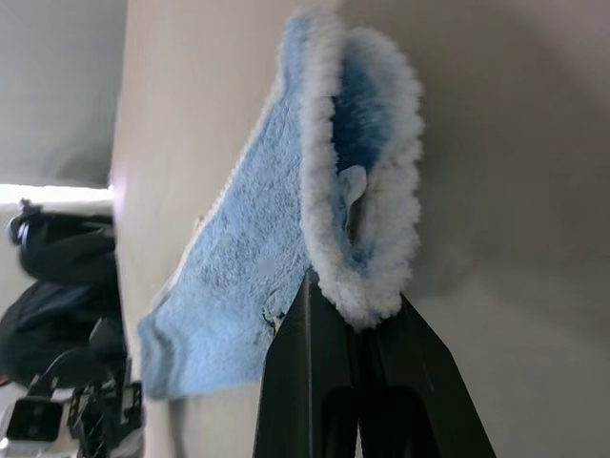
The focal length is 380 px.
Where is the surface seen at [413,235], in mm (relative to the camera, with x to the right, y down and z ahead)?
(22, 1, 75)

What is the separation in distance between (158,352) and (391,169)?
0.980 feet

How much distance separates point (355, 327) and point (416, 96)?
0.052 metres

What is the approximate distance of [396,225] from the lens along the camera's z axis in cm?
7.5

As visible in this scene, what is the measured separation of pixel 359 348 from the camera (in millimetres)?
67

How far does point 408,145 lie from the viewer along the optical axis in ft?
0.266

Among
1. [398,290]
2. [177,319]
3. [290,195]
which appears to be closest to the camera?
[398,290]

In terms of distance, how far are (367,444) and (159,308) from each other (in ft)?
0.920

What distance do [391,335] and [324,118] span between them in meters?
0.043

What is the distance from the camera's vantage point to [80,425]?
34.3 centimetres

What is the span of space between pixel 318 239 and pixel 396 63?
0.045 metres

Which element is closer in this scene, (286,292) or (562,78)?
(562,78)

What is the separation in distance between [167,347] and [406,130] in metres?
0.285

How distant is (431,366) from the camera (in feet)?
0.205

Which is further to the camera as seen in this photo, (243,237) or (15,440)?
(15,440)

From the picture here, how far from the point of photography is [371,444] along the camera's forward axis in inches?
2.60

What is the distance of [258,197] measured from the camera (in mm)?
137

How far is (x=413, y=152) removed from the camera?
0.266ft

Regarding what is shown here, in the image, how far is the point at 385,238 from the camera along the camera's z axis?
74 mm

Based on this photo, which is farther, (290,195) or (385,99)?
(290,195)

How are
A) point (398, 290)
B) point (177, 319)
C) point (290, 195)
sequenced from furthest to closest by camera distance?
point (177, 319)
point (290, 195)
point (398, 290)

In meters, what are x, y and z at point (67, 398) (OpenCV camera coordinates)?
(-0.221, 0.160, 0.355)

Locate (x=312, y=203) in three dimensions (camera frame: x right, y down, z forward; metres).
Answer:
(0.002, -0.005, 0.073)
